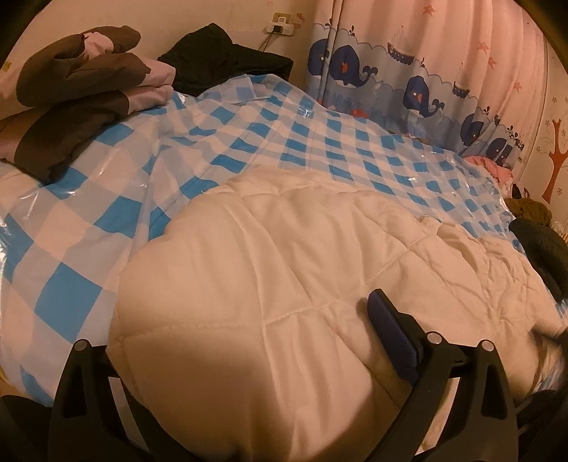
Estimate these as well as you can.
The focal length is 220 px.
How far away from the viewer does the whale-print curtain at (408, 82) sit (cm)? Number only.

77.3

Not the pixel distance, the real one: how far is the whale-print curtain at (408, 82) from the black garment at (220, 53) (cm)? Number only.

88.9

Nearer to camera: the black garment at (220, 53), or the blue-and-white checked bed sheet at (249, 142)?

blue-and-white checked bed sheet

Checking: how far is point (301, 44) from my camera right now (cm)? Number only.

85.3

Please report the distance between the lens and point (463, 176). (in cm) Number only.

66.7

How far back from the lens is point (311, 264) (cm)? Number only.

12.4

ok so point (208, 157) and point (327, 235), which one is further away from the camera in this shot

point (208, 157)

Report the depth value at point (228, 134). (in cm) Number only.

46.5

